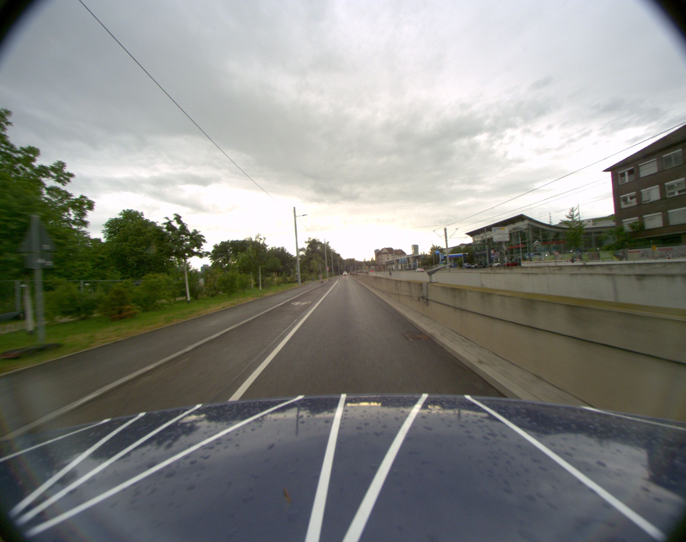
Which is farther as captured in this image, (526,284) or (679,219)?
(679,219)

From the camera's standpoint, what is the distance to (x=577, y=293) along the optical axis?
12.2 meters

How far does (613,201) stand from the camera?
39189 millimetres

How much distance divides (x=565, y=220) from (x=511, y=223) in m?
10.5

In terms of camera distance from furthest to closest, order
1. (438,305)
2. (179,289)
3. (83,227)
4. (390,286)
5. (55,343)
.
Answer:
(83,227) → (179,289) → (390,286) → (55,343) → (438,305)

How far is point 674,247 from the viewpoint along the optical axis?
30.4 m

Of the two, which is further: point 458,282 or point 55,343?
point 458,282

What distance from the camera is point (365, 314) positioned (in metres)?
9.39

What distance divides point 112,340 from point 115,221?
6020cm

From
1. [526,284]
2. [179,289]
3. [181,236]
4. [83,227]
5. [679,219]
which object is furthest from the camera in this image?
[679,219]

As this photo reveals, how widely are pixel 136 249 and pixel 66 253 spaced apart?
138ft

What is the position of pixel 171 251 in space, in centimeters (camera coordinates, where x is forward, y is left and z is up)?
(1323, 949, 122)

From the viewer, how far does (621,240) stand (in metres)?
36.2

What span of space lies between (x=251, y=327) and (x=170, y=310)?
24.6ft

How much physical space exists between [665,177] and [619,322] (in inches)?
1652

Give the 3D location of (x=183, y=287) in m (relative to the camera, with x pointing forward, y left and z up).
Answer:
(18.10, 12.06, -1.06)

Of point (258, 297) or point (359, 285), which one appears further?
point (359, 285)

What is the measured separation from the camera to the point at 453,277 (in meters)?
26.3

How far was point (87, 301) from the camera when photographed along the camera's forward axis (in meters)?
9.82

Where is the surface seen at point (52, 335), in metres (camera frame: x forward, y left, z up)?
(7.60, 9.23, -1.96)

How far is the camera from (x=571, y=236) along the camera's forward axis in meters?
52.8

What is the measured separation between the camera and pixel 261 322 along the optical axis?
864 cm

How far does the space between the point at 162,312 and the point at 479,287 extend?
22823mm
